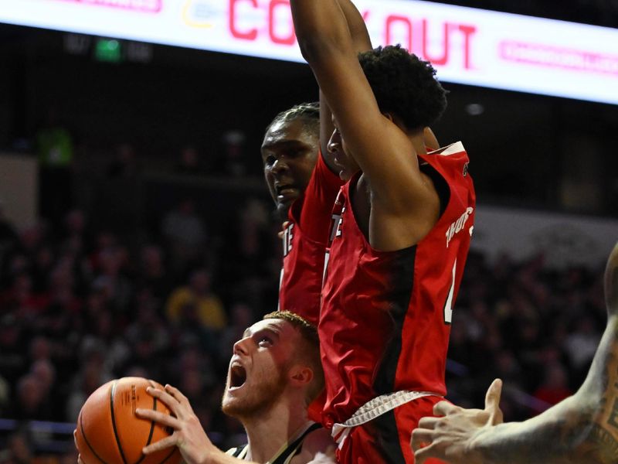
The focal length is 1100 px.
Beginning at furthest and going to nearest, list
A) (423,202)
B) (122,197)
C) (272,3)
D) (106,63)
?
(106,63) > (122,197) > (272,3) > (423,202)

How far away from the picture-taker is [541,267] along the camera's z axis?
13.7 meters

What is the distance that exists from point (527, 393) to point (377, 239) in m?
8.76

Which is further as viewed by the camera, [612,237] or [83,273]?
[612,237]

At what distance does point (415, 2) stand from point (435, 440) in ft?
11.4

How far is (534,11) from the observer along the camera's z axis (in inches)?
237

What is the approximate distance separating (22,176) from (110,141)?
352 cm

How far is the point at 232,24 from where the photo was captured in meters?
5.21

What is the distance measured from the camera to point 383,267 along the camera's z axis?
288 cm

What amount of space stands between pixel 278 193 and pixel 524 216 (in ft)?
35.5

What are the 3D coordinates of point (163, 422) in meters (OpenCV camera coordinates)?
(-0.44, 0.58, 3.35)

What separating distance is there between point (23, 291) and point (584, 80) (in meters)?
5.28

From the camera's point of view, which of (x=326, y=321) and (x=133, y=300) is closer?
(x=326, y=321)

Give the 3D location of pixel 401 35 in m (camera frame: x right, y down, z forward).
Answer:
(0.45, -0.96, 5.38)

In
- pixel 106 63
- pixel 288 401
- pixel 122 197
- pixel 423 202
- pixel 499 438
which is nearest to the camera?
pixel 499 438

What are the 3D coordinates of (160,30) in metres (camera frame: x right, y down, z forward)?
(-0.69, -0.94, 5.12)

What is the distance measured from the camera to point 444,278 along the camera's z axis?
2.96m

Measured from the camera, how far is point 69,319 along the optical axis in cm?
917

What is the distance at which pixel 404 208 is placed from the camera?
9.31 feet

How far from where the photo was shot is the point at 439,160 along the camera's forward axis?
298 centimetres

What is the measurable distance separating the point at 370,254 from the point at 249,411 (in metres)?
0.91

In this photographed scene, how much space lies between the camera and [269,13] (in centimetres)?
525

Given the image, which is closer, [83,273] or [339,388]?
[339,388]
